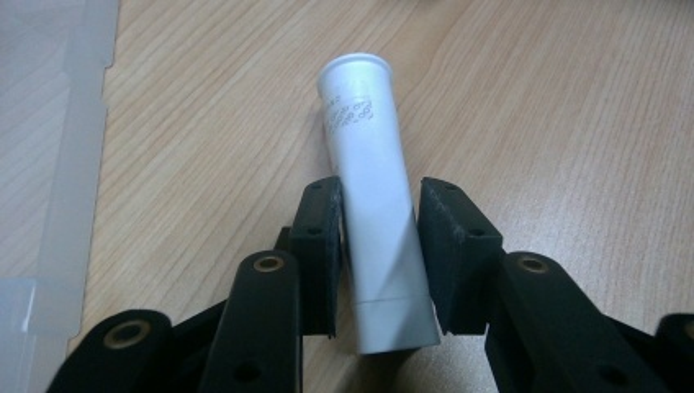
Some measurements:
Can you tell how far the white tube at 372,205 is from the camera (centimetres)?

8.8 cm

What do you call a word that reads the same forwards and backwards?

A palindrome

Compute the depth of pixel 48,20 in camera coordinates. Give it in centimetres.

16.0 cm

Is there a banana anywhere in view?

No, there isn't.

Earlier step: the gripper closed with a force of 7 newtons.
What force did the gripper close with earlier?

7 newtons

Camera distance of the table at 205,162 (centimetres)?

12.8 cm

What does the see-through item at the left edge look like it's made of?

Clear plastic

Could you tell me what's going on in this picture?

A black two-fingered gripper is positioned around a white cylindrical tube with some faint printing near one end. Beneath it is a surface with a light wood grain, and part of a translucent item shows at the left.

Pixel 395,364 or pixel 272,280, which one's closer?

Pixel 272,280

